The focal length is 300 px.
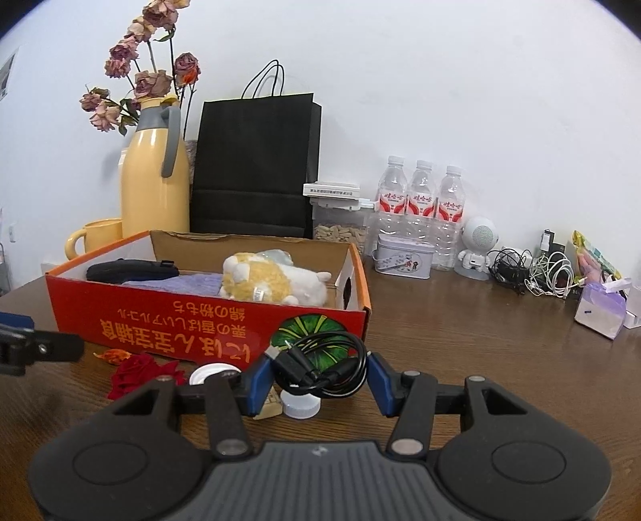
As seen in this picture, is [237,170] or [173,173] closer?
[173,173]

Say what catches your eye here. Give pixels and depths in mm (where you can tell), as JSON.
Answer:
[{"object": "white cap", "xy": [301, 407], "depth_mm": 196}, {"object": "coiled black cable", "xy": [321, 367]}, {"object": "yellow thermos", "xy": [154, 180], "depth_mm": 434}, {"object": "red cardboard box", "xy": [200, 321], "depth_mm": 214}, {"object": "orange petal", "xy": [114, 355], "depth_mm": 214}, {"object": "purple cloth", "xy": [180, 283]}]

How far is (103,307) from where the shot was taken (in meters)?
0.216

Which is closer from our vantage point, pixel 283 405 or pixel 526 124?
pixel 283 405

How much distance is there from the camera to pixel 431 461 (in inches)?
2.04

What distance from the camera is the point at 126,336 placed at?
0.745 ft

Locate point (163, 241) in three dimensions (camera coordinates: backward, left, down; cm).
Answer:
(-42.7, 25.2, -7.7)

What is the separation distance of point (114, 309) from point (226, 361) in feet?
0.370

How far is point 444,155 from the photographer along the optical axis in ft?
1.877

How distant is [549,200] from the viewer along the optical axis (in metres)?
0.551

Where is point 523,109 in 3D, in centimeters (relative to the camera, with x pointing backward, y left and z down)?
(-49.1, -48.3, -43.0)

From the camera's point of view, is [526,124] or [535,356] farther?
[526,124]

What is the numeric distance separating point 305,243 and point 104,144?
2.665 feet

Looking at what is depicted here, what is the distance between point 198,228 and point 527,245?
0.775 m

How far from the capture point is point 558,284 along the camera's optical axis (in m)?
0.519

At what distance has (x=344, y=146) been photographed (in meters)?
0.603

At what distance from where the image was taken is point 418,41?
0.481 m

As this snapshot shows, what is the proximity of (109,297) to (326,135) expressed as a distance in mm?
557
